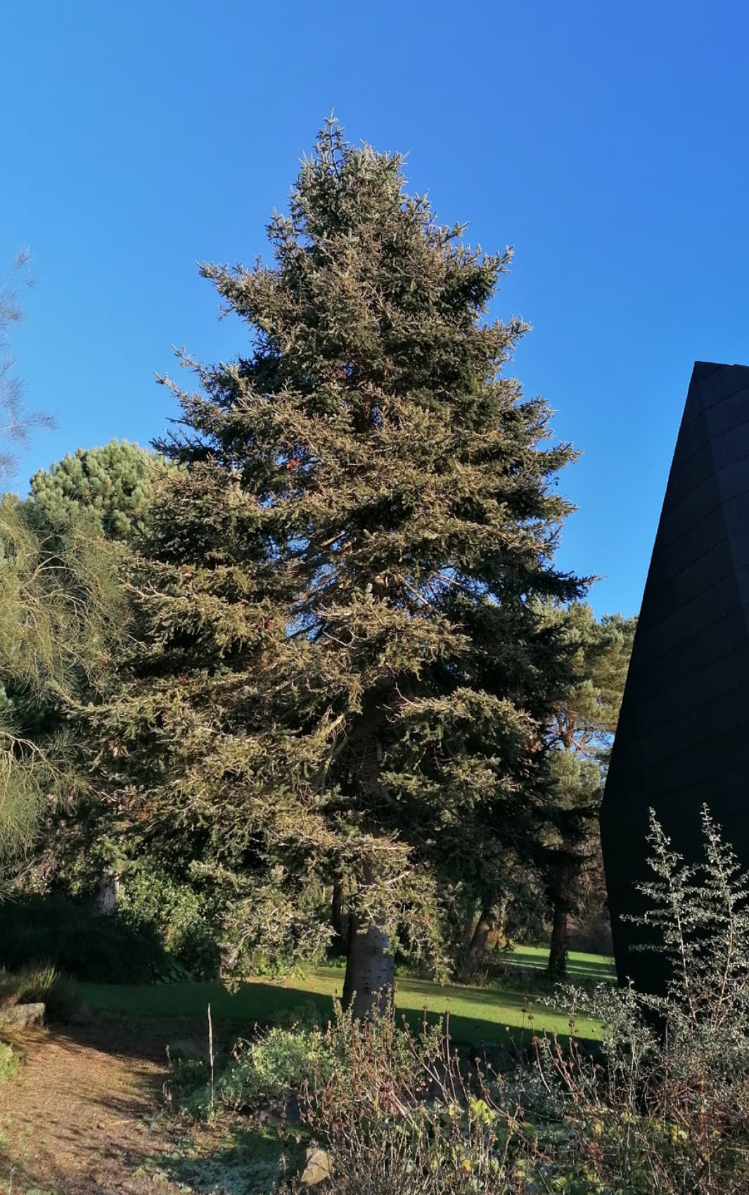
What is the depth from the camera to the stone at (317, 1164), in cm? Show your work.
Edges: (314, 1145), (314, 1187)
True size across the view ≈ 22.9 cm
Apparent size = 1187 − 1145 = 42 px
Focal length ≈ 800 px
Distance = focal length × true size ÷ apparent size = 800 × 22.9 ÷ 42 = 436.2 cm
